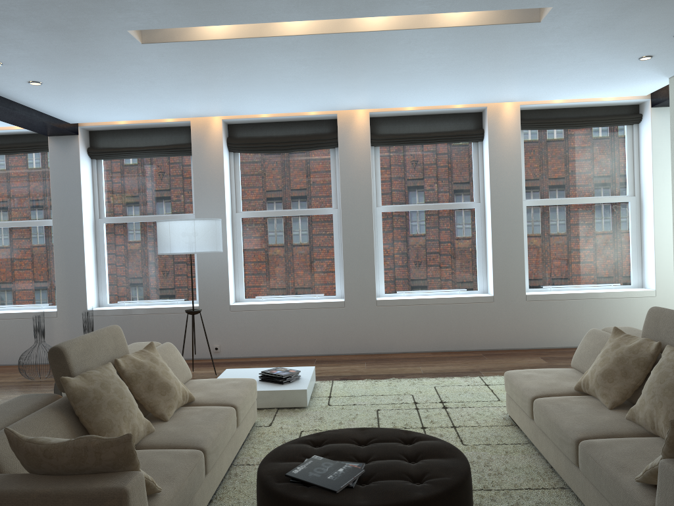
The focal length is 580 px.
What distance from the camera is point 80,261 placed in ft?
24.3

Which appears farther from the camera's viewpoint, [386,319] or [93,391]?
[386,319]

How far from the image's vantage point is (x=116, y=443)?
220 centimetres

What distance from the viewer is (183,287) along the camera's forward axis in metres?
7.71

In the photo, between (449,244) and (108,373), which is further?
(449,244)

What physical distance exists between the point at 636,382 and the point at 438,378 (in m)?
2.58

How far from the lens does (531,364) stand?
21.0 ft

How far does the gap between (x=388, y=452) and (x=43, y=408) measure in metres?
1.71

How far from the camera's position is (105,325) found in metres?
7.42

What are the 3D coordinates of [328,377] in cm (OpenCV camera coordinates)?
(-9, 131, 617)

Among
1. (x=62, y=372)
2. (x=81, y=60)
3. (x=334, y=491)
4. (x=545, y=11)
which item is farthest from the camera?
(x=81, y=60)

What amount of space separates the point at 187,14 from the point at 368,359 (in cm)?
442

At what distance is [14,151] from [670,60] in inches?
303

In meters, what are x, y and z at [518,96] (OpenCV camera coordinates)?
(2.08, -1.79, 6.67)

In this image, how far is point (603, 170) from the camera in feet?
24.6

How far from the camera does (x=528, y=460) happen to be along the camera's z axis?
365cm

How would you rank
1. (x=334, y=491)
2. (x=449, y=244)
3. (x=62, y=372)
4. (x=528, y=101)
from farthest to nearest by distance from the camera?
(x=449, y=244) → (x=528, y=101) → (x=62, y=372) → (x=334, y=491)

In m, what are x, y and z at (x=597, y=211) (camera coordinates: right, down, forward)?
(3.33, -0.53, 7.46)

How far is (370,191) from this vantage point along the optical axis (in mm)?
7241

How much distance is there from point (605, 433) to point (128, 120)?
6.43m

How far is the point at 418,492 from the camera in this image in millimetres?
2512

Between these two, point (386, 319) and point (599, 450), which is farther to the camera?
point (386, 319)

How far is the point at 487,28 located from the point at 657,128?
3.85m
